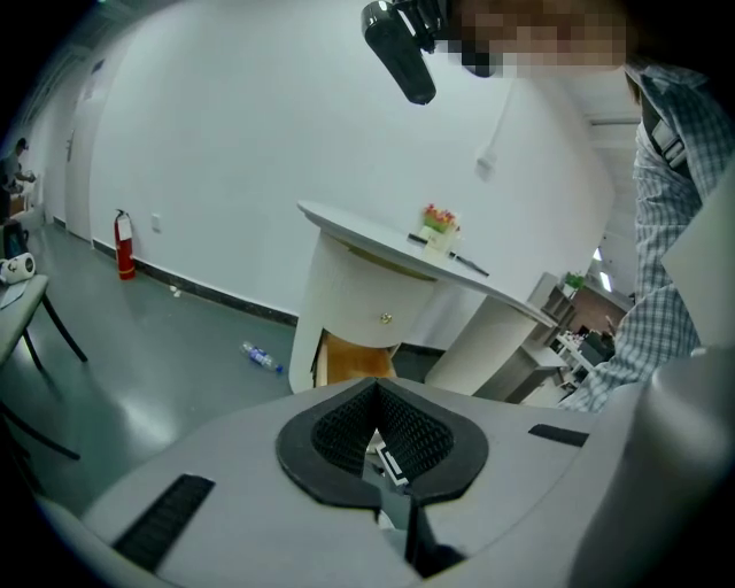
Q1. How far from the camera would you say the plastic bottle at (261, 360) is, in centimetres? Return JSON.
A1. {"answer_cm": 74.0}

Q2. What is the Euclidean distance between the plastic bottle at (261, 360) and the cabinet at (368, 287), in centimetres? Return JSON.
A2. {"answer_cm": 71.5}

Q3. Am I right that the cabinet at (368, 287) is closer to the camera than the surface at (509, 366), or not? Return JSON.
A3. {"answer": true}

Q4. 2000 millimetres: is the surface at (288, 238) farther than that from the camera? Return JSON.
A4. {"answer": false}

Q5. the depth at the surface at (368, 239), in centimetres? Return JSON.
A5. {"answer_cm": 26.6}

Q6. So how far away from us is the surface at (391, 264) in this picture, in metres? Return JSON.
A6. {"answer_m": 0.344}

